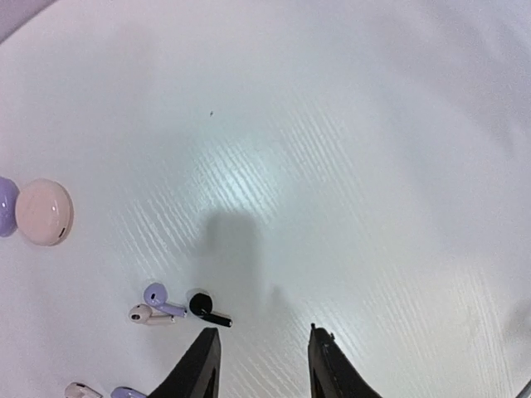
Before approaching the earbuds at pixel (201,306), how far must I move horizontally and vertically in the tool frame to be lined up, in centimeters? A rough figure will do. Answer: 4cm left / 6cm down
